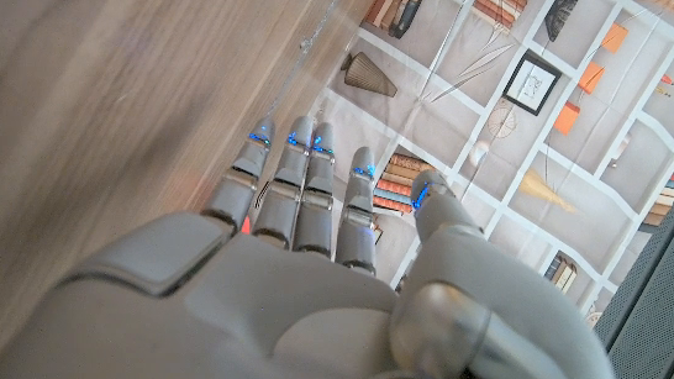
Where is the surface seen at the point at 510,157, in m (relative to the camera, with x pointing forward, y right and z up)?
(0.657, 0.405, 0.070)

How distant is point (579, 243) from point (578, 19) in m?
0.48

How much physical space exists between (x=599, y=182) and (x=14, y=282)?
95.3cm

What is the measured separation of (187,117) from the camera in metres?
0.19

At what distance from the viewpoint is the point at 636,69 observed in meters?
0.66

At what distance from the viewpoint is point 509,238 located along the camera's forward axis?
0.67 meters

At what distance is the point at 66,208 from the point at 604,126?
0.94 m

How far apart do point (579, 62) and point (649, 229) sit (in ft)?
1.35

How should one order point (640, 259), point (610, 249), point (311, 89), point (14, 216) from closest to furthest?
point (14, 216), point (311, 89), point (610, 249), point (640, 259)

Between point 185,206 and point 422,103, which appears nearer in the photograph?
point 185,206

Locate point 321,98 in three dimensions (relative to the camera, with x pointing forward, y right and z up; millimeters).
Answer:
(625, -36, 193)

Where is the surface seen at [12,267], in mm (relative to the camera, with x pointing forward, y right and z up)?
(126, -155, -34)

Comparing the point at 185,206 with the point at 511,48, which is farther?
the point at 511,48

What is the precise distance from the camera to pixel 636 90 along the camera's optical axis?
0.66 m

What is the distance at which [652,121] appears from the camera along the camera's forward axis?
667 mm

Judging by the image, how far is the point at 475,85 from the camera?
2.109ft

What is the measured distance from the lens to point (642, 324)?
3.856 ft

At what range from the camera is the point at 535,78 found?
64.8cm

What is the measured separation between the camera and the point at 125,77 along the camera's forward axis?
5.04 inches

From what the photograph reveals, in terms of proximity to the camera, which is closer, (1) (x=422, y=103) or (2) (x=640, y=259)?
(1) (x=422, y=103)

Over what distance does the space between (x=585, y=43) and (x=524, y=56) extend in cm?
14.3

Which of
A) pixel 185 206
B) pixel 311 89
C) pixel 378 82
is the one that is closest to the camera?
pixel 185 206

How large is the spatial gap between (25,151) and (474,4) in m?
0.78
